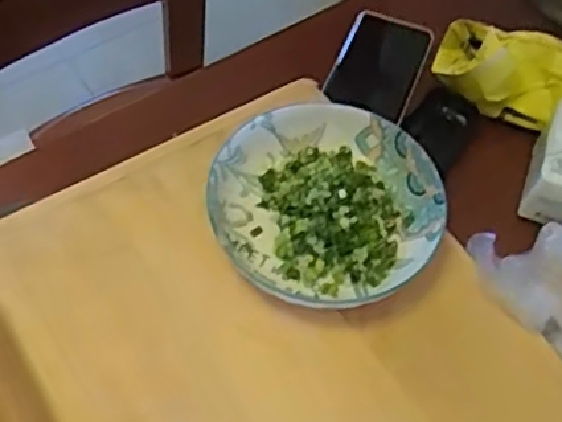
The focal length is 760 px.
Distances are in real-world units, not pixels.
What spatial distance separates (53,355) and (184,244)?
118 millimetres

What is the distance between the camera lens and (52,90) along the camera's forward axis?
5.442 ft

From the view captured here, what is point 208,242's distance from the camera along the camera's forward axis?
546 millimetres

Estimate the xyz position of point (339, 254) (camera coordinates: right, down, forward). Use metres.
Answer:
(0.043, 0.032, 0.563)

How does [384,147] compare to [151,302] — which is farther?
[384,147]

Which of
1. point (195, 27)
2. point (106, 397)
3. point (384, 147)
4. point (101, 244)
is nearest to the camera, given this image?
point (106, 397)

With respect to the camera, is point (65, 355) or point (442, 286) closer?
point (65, 355)

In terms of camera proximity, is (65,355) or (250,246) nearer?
(65,355)

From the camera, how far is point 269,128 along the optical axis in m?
0.607

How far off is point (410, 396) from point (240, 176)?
21.0 centimetres

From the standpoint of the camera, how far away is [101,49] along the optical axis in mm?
1674

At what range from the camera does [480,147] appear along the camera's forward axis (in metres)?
0.697

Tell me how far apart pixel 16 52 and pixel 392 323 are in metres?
0.621

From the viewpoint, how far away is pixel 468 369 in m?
0.537

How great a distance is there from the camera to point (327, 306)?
0.538 meters

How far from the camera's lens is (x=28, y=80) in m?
1.607

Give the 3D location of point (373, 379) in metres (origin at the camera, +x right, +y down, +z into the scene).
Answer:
(0.064, 0.117, 0.532)

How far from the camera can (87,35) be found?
162.6 centimetres

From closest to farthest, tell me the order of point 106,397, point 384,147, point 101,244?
point 106,397, point 101,244, point 384,147

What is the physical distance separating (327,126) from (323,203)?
81mm

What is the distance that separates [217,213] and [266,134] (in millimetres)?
81

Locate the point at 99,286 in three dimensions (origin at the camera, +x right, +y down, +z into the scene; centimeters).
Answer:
(-12.6, 5.2, 52.4)

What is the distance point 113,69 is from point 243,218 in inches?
48.86
